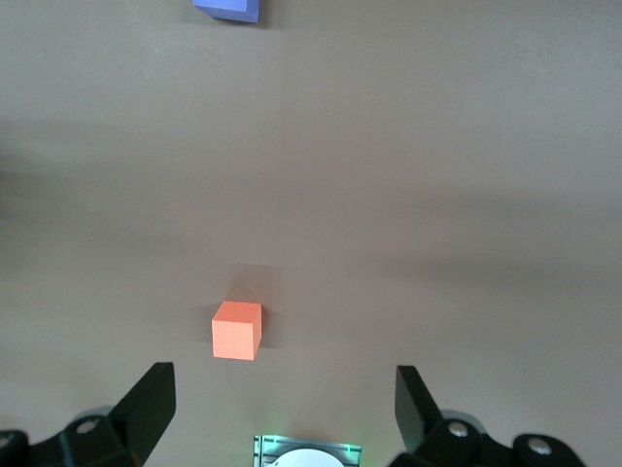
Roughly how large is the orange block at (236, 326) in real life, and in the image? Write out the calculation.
Real span ≈ 8.4 cm
Endpoints: (236, 302), (236, 358)
Span in pixels = 358 - 302 = 56 px
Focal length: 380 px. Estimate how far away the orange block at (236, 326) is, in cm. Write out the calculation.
Depth = focal length × real span / span in pixels = 380 × 8.4 / 56 = 57.0 cm
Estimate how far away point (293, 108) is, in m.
0.491
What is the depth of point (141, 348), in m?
0.633
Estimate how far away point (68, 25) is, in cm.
47.6
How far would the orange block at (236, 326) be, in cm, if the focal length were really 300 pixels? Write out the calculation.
Depth = focal length × real span / span in pixels = 300 × 8.4 / 56 = 45.0 cm
